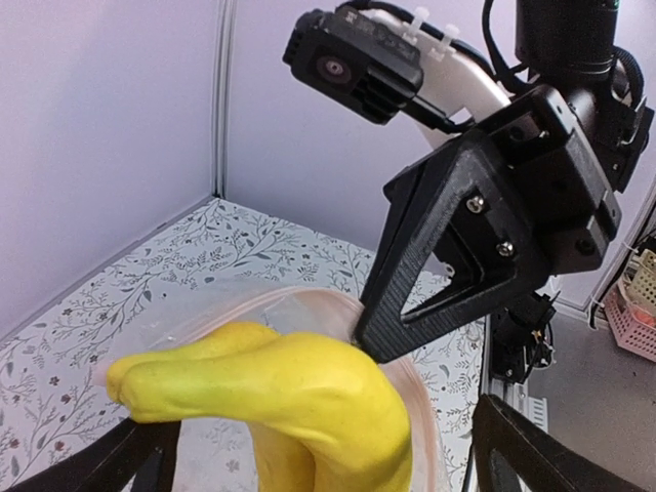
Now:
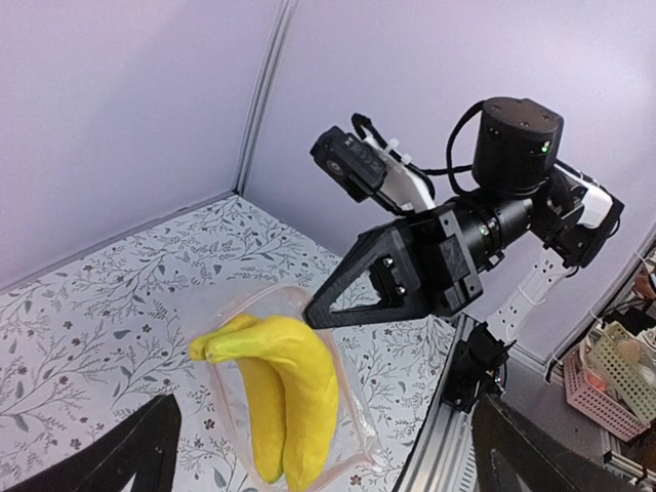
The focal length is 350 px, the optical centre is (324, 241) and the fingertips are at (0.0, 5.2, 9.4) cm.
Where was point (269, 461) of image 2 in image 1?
out of view
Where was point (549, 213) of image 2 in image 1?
[618, 107]
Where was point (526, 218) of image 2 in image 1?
[595, 116]
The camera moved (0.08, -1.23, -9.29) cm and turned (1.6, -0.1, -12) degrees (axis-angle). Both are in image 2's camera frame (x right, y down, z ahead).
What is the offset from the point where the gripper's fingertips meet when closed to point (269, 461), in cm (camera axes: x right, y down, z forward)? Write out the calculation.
Match in image 1: out of view, so can't triangulate
Depth by eye ≈ 22.1 cm
Right of the camera ≈ -4.1 cm
Down from the camera ≈ 16.3 cm
Offset = (right, down, depth) − fingertips = (-4.1, 16.3, 22.1) − (0.0, 5.2, 9.4) = (-4.1, 11.1, 12.7) cm
Would closing now pinch that exact spot? no
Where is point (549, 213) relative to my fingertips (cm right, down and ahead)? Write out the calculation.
Match in image 1: (618, 107)
Lens distortion: too large to triangulate
Depth by eye ≈ 25.5 cm
Right of the camera ≈ 19.2 cm
Down from the camera ≈ -2.3 cm
Offset = (right, down, depth) − fingertips = (19.2, -2.3, 25.5) − (0.0, 5.2, 9.4) = (19.2, -7.5, 16.1) cm
Would closing now pinch that exact spot? no
